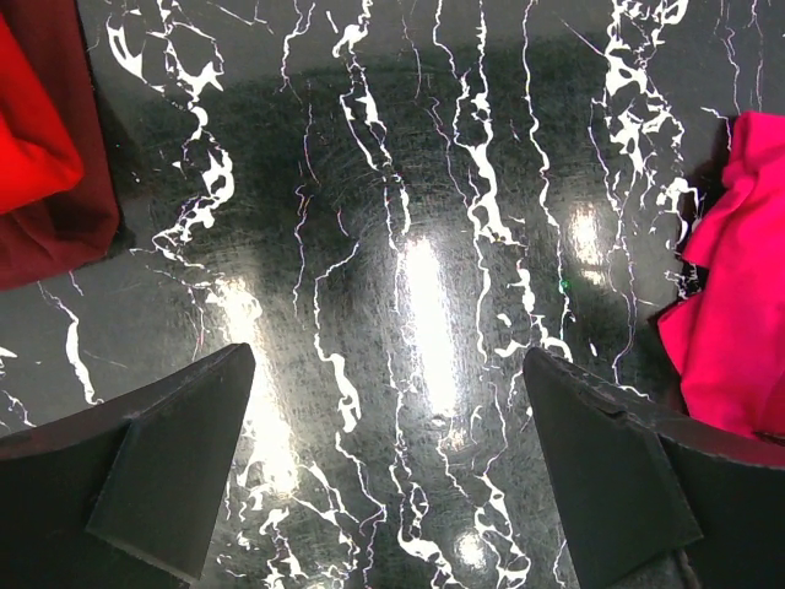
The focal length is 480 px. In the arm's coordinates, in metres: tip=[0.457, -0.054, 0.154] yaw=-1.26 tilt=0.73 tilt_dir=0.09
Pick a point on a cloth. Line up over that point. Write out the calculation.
Cloth: pixel (724, 336)
Spot straight below the gripper: (346, 294)
Gap right in the image ≈ 0.237 m
Gap up in the image ≈ -0.026 m
Image right, in the arm's axes = (cos(yaw), sin(yaw)) = (cos(-1.26), sin(-1.26)) = (0.306, -0.952)
Image up, in the arm's axes = (-sin(yaw), cos(yaw)) = (0.952, 0.306)
Move = gap right · image right + gap up · image up = 0.237 · (0.306, -0.952) + (-0.026) · (0.952, 0.306) = (0.048, -0.234) m
Target = tip + move = (0.457, -0.054) + (0.048, -0.234) = (0.505, -0.288) m
Length of the move = √(0.048² + (-0.234)²) = 0.239 m
Already lined up (within 0.02 m)? 0.239 ≥ 0.02, so no
